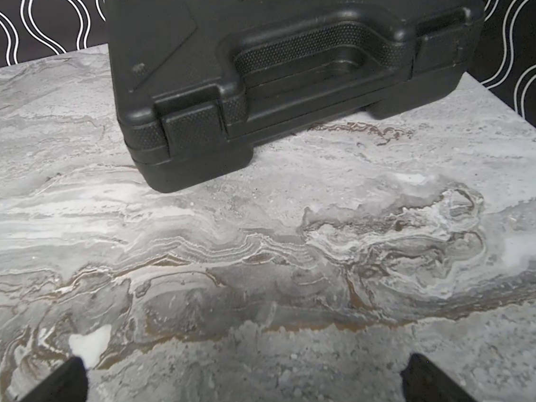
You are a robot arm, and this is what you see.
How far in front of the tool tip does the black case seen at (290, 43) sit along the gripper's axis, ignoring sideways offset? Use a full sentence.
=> To be level with the black case seen at (290, 43), the gripper must still advance 0.170 metres.
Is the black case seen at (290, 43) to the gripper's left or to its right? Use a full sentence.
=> In this image, the black case seen at (290, 43) sits on the gripper's right.
